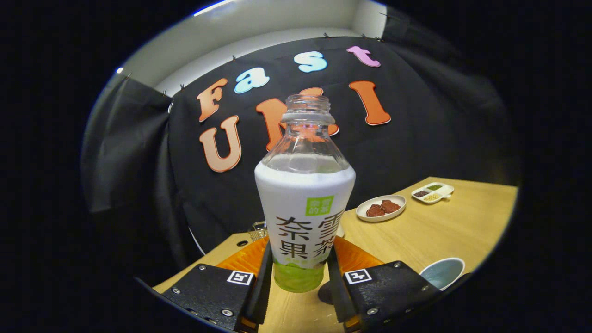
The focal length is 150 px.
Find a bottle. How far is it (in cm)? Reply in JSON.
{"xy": [305, 174], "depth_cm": 7.0}
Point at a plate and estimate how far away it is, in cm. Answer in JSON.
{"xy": [397, 199], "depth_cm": 48.8}
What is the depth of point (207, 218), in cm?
74.0
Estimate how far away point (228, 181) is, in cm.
73.2
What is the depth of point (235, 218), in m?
0.738
